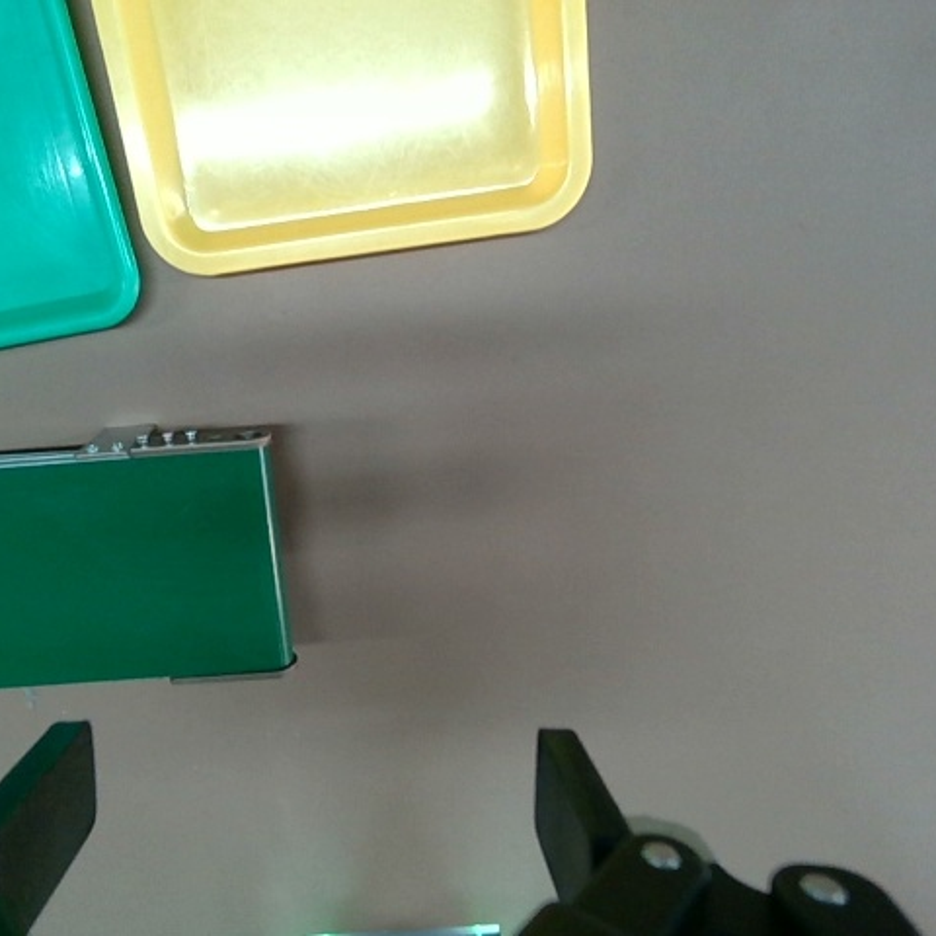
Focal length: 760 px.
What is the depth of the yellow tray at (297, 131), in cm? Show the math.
True size ≈ 26.8 cm
Opposite edges: (123, 137), (589, 137)
Size in the image = 589 - 123 = 466 px
Distance from the camera = focal length · true size / size in the image = 760 · 26.8 / 466 = 43.7 cm
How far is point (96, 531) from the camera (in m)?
0.455
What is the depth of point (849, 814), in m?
0.619
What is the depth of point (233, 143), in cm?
45.1
